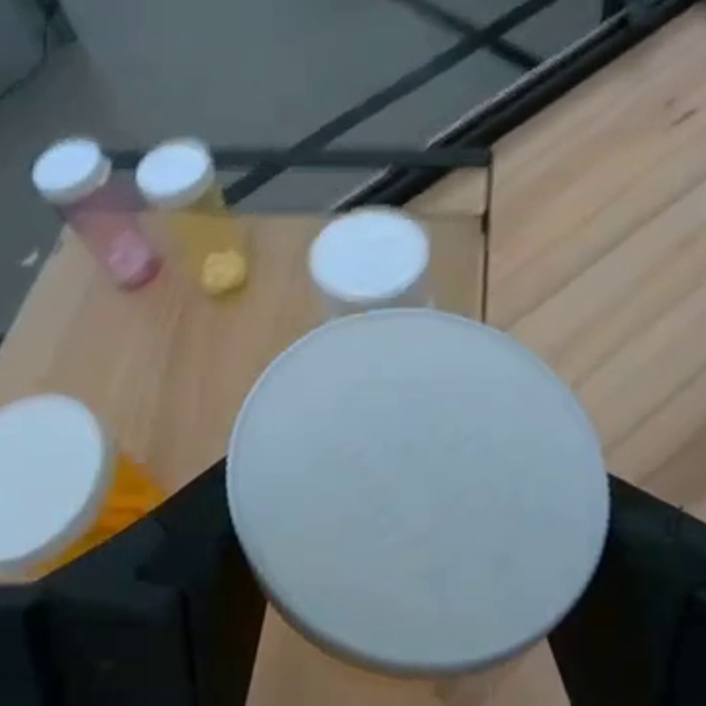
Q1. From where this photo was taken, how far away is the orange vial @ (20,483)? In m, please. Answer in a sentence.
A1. Seen from the camera, the orange vial @ (20,483) lies at a depth of 0.15 meters.

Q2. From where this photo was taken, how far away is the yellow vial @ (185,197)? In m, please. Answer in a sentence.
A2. Seen from the camera, the yellow vial @ (185,197) lies at a depth of 0.22 meters.

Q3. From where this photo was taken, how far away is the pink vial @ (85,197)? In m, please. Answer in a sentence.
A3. Seen from the camera, the pink vial @ (85,197) lies at a depth of 0.23 meters.

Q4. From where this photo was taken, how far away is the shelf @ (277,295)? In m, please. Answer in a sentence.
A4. Seen from the camera, the shelf @ (277,295) lies at a depth of 0.26 meters.

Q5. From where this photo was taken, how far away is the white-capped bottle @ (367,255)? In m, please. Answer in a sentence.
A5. Seen from the camera, the white-capped bottle @ (367,255) lies at a depth of 0.18 meters.

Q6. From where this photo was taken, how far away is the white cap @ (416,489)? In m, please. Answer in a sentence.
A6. Seen from the camera, the white cap @ (416,489) lies at a depth of 0.07 meters.

